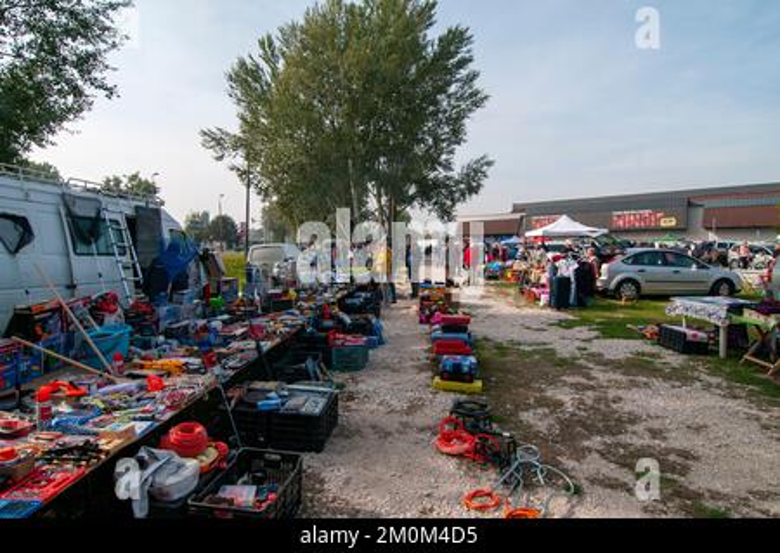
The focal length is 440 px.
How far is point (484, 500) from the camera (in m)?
3.46
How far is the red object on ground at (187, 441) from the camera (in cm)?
325.8
